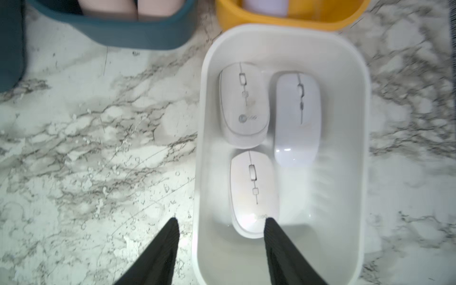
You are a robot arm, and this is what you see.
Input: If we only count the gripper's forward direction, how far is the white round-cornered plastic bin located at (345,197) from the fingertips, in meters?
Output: approximately 0.073 meters
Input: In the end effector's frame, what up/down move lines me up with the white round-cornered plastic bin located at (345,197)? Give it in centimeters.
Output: 4.8 centimeters down
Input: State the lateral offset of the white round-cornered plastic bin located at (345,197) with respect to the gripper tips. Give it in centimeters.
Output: 13.8 centimeters right
